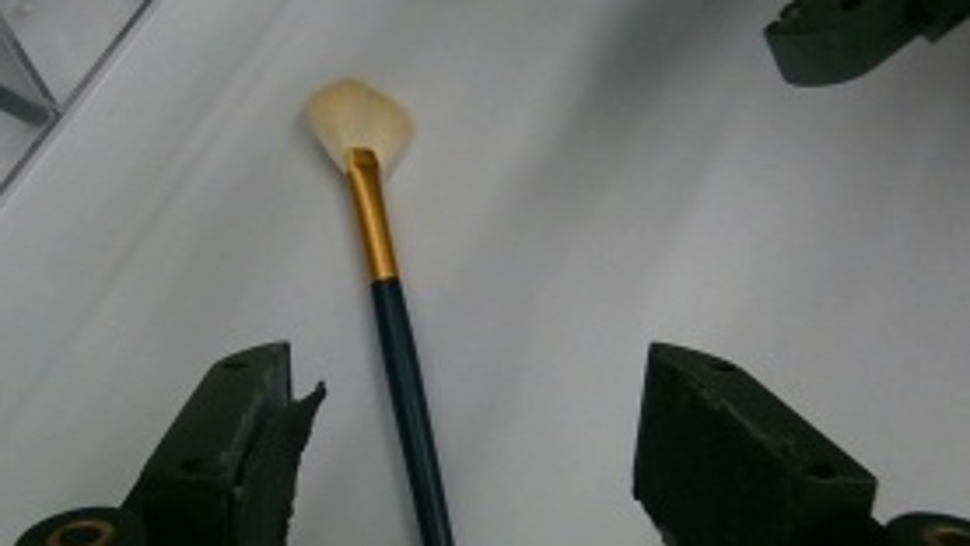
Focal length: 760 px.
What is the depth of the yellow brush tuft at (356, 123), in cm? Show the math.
Real size ≈ 2.5 cm
Endpoints: (323, 90), (395, 162)
Size in pixels = √((395 − 323)² + (162 − 90)²) = 102 px
Depth = focal length × real size / size in pixels = 760 × 2.5 / 102 = 18.6 cm
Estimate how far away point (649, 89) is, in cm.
20.6
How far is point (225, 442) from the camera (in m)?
0.077
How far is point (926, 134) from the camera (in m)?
0.208
